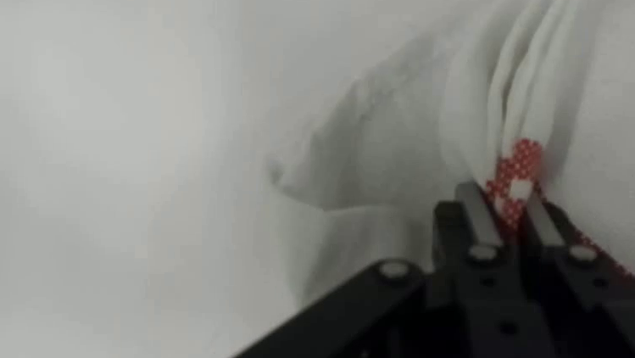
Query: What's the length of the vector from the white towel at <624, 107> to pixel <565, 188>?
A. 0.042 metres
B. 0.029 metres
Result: B. 0.029 metres
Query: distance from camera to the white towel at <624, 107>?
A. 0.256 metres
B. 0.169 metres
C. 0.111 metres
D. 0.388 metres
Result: B. 0.169 metres
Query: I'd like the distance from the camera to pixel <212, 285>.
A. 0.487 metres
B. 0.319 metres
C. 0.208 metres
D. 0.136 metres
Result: C. 0.208 metres
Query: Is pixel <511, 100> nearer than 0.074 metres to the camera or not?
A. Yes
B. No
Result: B. No
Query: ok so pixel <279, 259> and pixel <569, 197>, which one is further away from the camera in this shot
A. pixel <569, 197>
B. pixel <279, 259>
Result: B. pixel <279, 259>
